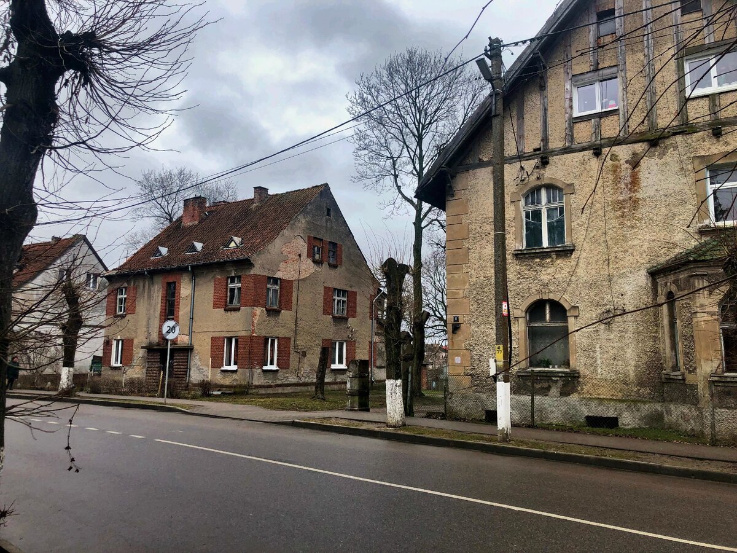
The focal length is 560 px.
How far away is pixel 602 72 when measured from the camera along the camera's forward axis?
15078 mm

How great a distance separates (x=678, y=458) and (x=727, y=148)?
7841 mm

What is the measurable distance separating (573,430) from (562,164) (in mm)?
6944

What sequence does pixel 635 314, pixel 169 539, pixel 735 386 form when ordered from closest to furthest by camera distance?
pixel 169 539 → pixel 735 386 → pixel 635 314

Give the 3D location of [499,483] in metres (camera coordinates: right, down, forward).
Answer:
(1.79, 2.84, 7.71)

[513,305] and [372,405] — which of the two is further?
[372,405]

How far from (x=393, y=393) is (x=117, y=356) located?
24.0 meters

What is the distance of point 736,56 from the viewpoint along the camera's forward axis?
13617 mm

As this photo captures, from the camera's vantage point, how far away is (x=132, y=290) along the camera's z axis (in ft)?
104

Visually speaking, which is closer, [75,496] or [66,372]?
[75,496]

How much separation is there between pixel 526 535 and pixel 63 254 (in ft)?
15.6

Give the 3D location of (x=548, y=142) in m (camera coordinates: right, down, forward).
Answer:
(4.95, -3.67, 15.44)

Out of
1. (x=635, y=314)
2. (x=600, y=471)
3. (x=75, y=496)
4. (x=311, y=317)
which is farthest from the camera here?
(x=311, y=317)

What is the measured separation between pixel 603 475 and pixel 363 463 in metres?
3.79

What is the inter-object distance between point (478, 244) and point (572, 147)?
142 inches

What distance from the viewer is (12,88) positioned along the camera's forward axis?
4281 millimetres

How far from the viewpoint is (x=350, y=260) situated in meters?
33.7

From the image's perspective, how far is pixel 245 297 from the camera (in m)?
27.1

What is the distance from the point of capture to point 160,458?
914 centimetres

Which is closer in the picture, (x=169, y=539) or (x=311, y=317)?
(x=169, y=539)

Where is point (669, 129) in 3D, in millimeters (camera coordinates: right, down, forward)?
(7496, -3668, 14016)

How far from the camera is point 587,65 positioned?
15.2m

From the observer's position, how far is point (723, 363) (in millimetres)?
12094
